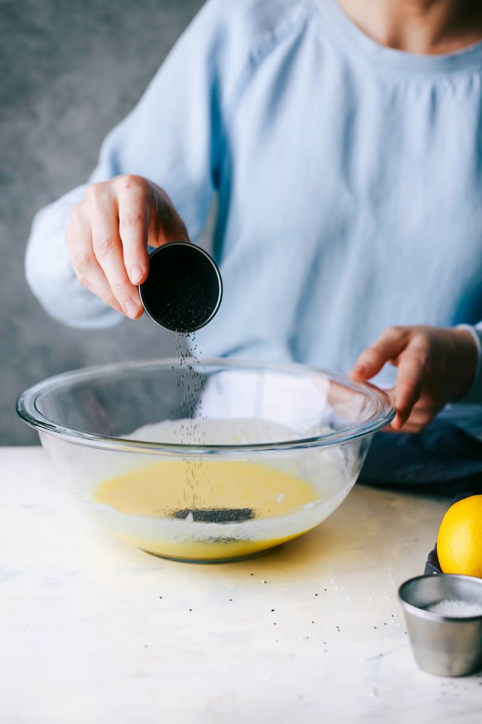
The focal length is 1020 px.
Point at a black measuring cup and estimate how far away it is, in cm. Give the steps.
Pixel: (181, 287)
Edges: (180, 241), (183, 333)
Size in pixels = sqrt((183 - 180)^2 + (333 - 241)^2) = 92 px
Actual size: about 6.4 cm
Distance from the camera = focal length * actual size / size in pixels = 1020 * 6.4 / 92 = 71.0 cm
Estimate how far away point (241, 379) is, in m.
0.804
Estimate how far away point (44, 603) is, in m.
0.605
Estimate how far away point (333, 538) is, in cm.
69.0
